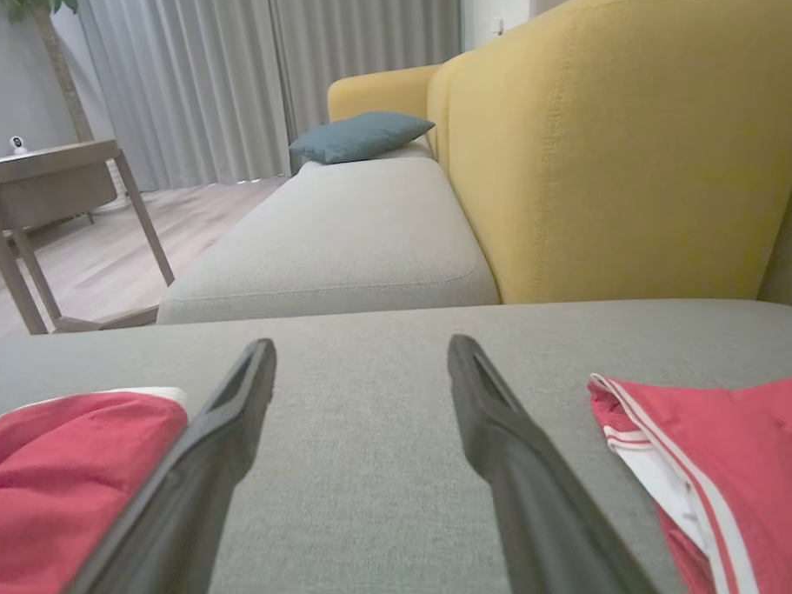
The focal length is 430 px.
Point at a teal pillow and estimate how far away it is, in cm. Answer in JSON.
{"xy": [367, 135], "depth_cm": 166.6}
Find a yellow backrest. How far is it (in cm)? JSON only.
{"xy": [622, 135], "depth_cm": 45.8}
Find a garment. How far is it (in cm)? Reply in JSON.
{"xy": [768, 467], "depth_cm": 20.1}
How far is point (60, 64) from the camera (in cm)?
293.6
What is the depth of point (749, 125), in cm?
43.7
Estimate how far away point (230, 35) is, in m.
3.350
